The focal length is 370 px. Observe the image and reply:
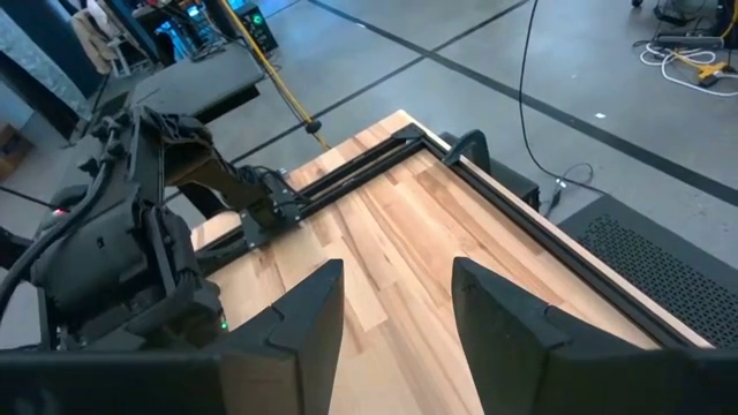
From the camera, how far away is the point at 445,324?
52.7 centimetres

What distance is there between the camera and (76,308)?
20.4 centimetres

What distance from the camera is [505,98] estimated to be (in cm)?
221.3

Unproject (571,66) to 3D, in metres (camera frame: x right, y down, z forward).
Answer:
(1.225, -0.857, 2.208)

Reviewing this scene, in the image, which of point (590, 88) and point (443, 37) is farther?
point (443, 37)

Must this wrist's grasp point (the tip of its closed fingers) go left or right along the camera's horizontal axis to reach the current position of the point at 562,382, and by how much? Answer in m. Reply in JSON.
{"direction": "right", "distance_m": 0.019}

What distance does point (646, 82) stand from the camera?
6.233 feet

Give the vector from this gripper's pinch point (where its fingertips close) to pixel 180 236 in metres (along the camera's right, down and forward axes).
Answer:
(-0.116, -0.003, 0.103)

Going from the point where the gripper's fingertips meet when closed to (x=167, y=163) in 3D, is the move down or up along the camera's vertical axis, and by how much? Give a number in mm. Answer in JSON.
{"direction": "up", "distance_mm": 72}

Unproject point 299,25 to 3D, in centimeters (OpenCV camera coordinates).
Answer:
(-80.7, -224.5, 453.8)

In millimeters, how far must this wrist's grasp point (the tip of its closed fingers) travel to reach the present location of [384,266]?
529

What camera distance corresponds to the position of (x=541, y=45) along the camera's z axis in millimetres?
2453

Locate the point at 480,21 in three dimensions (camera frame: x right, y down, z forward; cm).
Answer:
(92.1, -151.5, 298.2)

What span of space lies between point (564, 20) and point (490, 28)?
0.510 meters

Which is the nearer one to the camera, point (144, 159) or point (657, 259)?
point (144, 159)

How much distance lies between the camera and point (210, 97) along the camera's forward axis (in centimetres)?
106.7

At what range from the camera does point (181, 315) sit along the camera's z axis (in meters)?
0.207

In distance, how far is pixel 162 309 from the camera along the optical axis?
19.6 cm

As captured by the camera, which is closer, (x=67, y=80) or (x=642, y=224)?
(x=642, y=224)

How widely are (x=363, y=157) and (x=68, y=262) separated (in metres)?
0.662

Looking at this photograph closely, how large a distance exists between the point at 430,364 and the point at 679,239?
516 millimetres

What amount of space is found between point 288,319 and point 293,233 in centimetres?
71.3

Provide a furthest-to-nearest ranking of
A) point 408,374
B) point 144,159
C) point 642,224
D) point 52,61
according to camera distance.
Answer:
point 52,61 > point 642,224 > point 408,374 > point 144,159

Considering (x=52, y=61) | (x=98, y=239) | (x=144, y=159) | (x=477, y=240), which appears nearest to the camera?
(x=98, y=239)

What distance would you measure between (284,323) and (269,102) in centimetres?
346.9

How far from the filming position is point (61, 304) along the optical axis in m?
0.202

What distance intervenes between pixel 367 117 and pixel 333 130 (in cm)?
25.2
